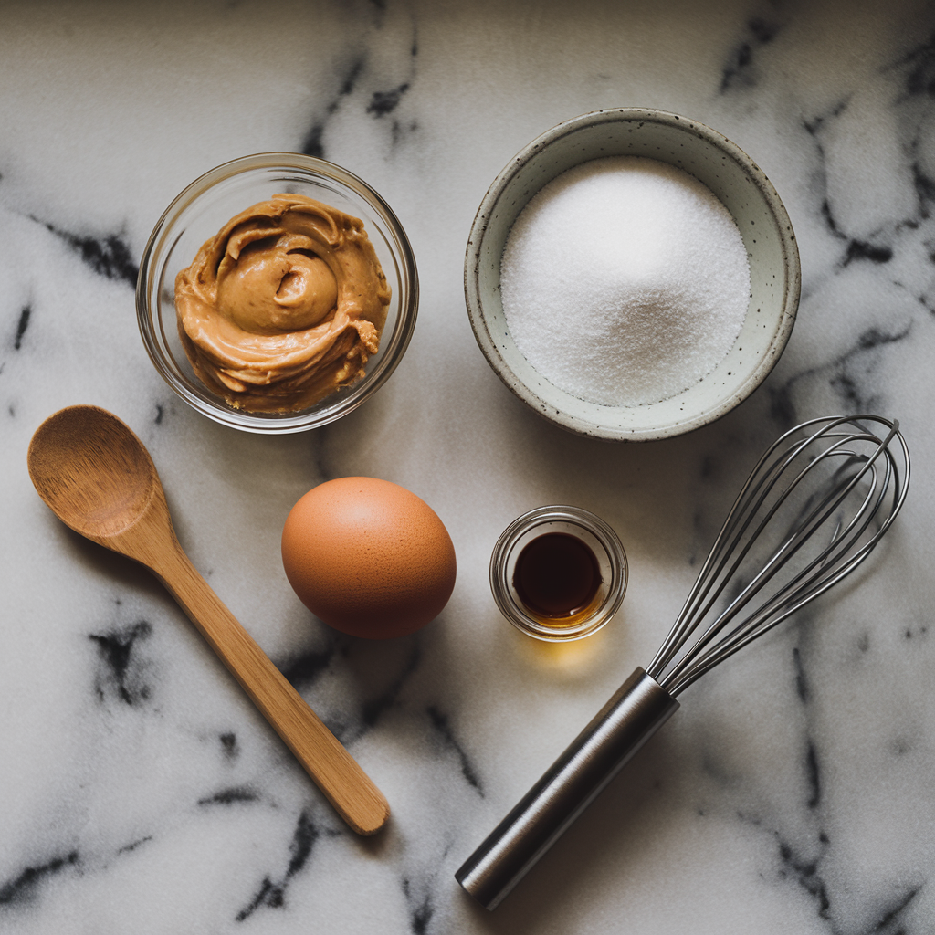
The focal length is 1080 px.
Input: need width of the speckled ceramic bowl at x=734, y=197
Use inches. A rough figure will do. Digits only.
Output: 4
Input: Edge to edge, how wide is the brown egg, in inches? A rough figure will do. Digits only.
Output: 2
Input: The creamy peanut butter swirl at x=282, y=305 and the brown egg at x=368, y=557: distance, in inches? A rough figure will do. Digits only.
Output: 3
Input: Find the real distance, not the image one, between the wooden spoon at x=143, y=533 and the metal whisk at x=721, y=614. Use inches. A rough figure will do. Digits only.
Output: 8
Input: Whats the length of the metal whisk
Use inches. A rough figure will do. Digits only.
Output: 8
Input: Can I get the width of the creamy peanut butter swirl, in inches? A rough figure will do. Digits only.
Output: 3
